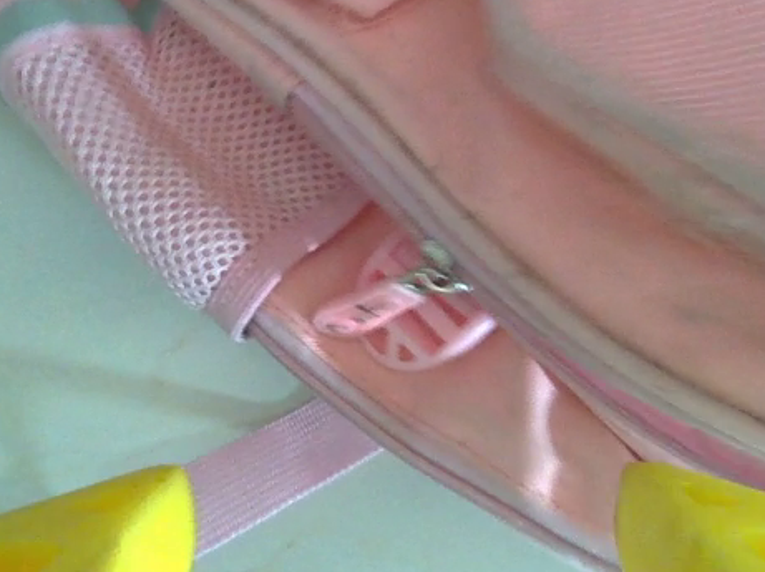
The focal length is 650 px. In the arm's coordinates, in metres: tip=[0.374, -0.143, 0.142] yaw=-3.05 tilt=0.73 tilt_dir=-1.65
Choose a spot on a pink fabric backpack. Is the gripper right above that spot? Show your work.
Pink fabric backpack: pixel (659, 77)
Where the gripper would land: (349, 453)
Error right in the image ≈ 0.061 m
Error up in the image ≈ 0.084 m
Image right, in the arm's axes = (cos(yaw), sin(yaw)) = (cos(-3.05), sin(-3.05)) = (-0.996, -0.091)
Image up, in the arm's axes = (-sin(yaw), cos(yaw)) = (0.091, -0.996)
Move = error right × image right + error up × image up = 0.061 × (-0.996, -0.091) + 0.084 × (0.091, -0.996) = (-0.053, -0.089) m
New position = tip + move = (0.374, -0.143) + (-0.053, -0.089) = (0.321, -0.232) m
Length of the move = √((-0.053)² + (-0.089)²) = 0.104 m
Lined up (within 0.02 m)? 0.104 ≥ 0.02, so no
